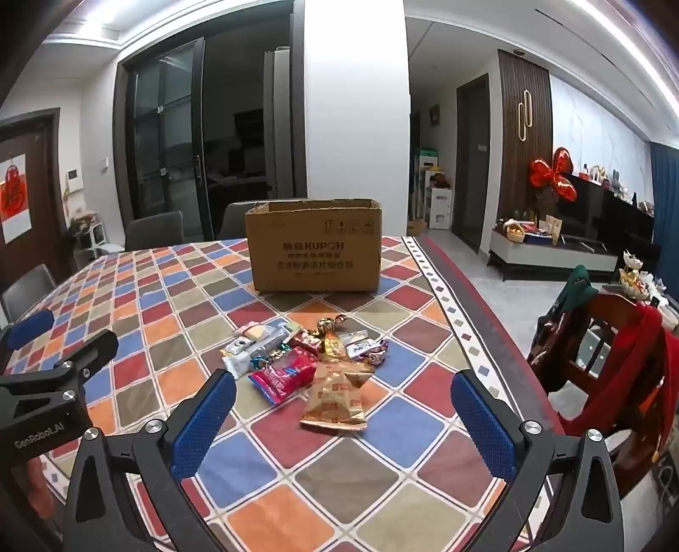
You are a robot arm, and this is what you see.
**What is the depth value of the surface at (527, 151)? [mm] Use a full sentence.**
The estimated depth of the surface at (527, 151) from the camera is 1769 mm.

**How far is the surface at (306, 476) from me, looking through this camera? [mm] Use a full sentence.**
Relative to the camera, the surface at (306, 476) sits at a depth of 188 mm.

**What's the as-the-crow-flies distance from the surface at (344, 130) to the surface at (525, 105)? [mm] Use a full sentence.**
In the real scene, the surface at (344, 130) and the surface at (525, 105) are separated by 1897 mm, point to point.

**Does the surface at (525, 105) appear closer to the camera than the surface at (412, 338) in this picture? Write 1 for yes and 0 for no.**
0

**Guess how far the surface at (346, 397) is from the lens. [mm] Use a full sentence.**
The estimated depth of the surface at (346, 397) from the camera is 238 mm.

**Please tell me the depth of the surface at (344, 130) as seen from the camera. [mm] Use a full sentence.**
From the viewpoint of this photo, the surface at (344, 130) is 1262 mm away.

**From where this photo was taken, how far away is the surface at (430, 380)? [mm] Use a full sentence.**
The z-distance from the camera to the surface at (430, 380) is 287 mm.

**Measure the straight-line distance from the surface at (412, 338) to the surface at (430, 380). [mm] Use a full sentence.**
The distance from the surface at (412, 338) to the surface at (430, 380) is 82 mm.

